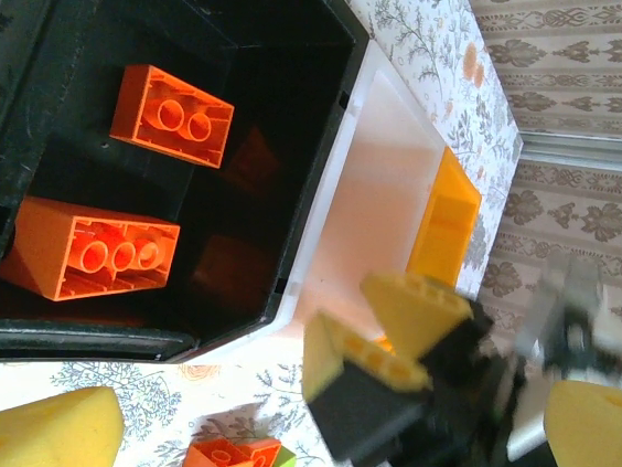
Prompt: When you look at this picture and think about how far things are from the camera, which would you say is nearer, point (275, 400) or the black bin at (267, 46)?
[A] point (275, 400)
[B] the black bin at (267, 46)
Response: B

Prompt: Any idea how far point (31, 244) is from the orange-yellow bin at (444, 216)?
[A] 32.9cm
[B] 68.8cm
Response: A

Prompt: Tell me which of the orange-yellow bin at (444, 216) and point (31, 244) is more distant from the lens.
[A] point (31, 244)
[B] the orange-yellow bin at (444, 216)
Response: B

